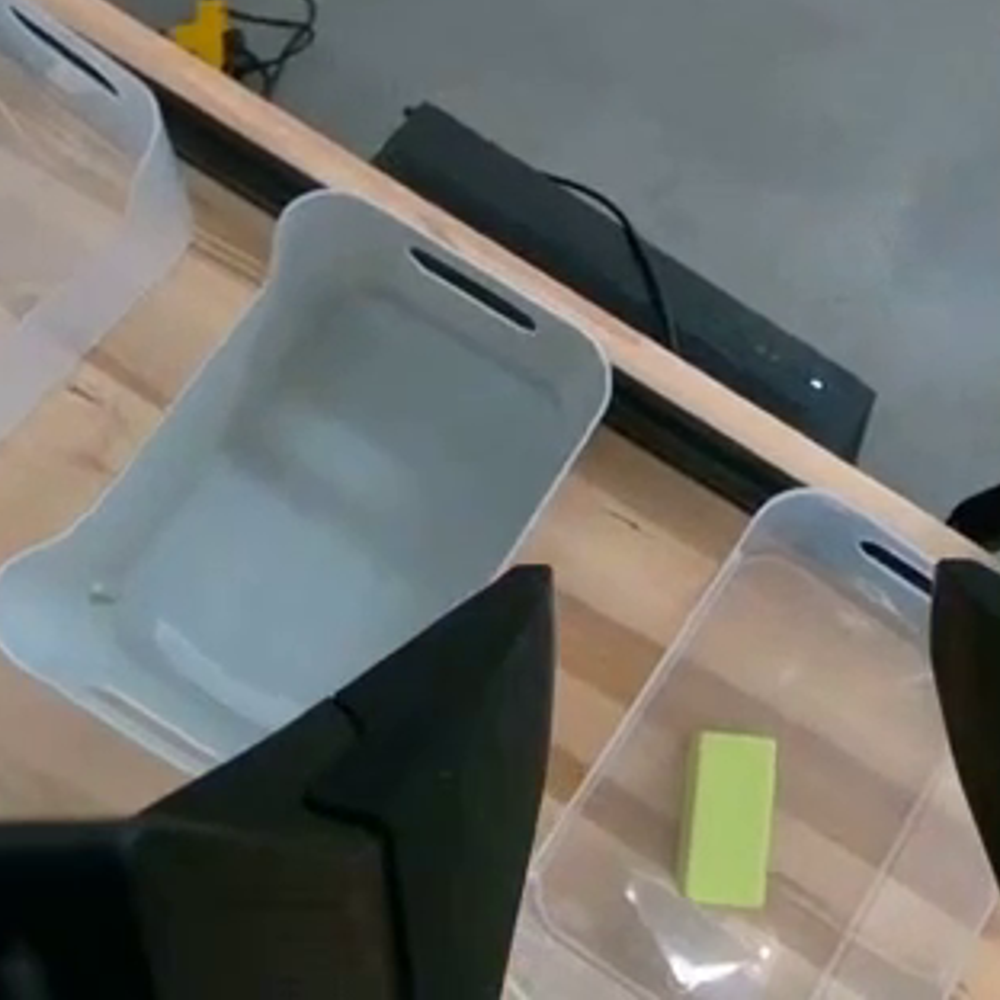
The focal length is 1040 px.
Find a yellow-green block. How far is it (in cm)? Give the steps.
Location: (735, 761)
Edge pixels: (720, 905), (736, 736)
Apparent size = √((736 - 720)² + (905 - 736)²) = 170 px
True size ≈ 6.0 cm
Distance = focal length × true size / apparent size = 1040 × 6.0 / 170 = 36.7 cm
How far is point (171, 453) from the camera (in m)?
0.393
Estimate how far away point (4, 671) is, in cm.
40.0
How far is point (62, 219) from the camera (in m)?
0.452
